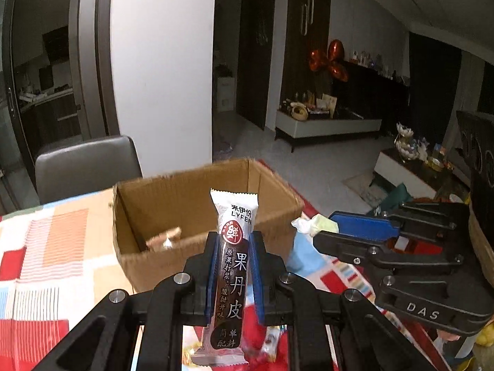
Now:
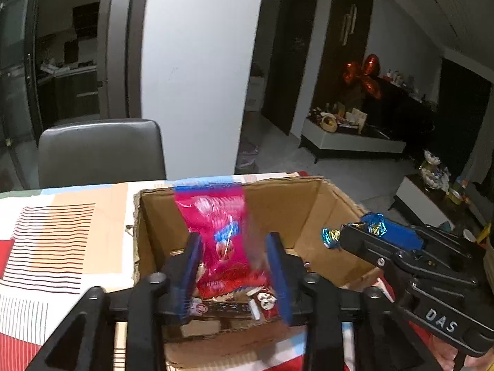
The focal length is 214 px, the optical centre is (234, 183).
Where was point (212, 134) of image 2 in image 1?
[186, 139]
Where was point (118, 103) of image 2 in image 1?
[97, 123]
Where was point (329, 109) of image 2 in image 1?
[298, 99]
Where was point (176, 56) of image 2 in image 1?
[143, 73]
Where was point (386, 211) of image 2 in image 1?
[368, 188]
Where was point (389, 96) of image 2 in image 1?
[358, 77]
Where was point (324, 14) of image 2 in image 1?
[282, 8]
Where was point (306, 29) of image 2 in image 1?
[267, 25]
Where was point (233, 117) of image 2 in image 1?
[203, 121]
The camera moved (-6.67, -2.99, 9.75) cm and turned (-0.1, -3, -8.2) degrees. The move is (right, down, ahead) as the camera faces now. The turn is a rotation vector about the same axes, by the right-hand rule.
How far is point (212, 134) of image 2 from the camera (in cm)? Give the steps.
Same point in image 1: (186, 139)
Lens distortion: small
Without the rotation = (186, 139) rotated by (0.1, 3, 8.2) degrees = (204, 133)
Disparity in x = 204 - 212 = -8 px, too small to triangulate
Depth ≈ 128.2 cm
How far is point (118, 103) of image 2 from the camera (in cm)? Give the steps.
Same point in image 1: (97, 123)
Lens distortion: too large to triangulate
Depth ≈ 109.9 cm
